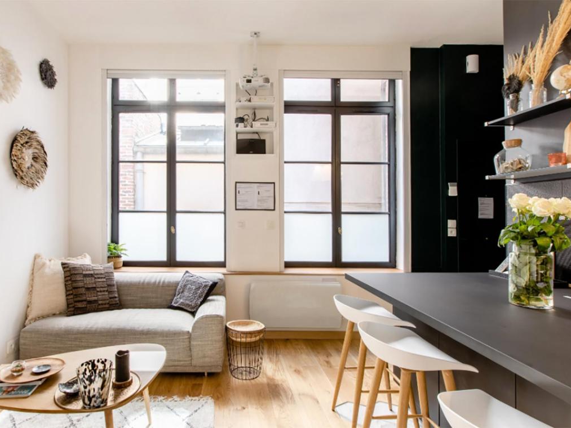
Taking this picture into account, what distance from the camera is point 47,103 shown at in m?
3.16

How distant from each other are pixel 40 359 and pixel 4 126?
1785mm

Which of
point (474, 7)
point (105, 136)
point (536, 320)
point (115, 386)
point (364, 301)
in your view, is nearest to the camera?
point (536, 320)

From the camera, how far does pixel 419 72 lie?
3.68 meters

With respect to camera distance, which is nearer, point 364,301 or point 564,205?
point 564,205

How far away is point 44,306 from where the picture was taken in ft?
9.28

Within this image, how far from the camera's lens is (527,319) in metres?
1.30

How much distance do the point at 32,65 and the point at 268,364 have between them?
3.26 meters

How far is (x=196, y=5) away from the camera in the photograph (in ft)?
9.50

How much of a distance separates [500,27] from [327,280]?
294cm

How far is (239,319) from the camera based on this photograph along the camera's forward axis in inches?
140

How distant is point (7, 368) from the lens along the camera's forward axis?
184 centimetres

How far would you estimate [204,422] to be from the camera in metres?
2.08

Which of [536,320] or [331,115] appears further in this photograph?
[331,115]

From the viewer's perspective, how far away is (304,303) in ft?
11.1

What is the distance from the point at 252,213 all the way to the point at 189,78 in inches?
62.6

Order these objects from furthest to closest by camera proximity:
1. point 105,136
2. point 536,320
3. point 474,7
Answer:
1. point 105,136
2. point 474,7
3. point 536,320

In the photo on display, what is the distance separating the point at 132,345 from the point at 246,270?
4.95 ft

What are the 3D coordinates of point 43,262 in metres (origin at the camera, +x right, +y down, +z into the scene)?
(-2.09, 0.42, 2.97)

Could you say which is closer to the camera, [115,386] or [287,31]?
[115,386]

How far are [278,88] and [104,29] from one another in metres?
1.74

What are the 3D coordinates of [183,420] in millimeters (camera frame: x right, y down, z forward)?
(-621, 1262, 2098)

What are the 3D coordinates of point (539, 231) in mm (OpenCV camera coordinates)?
(1061, 72, 1443)
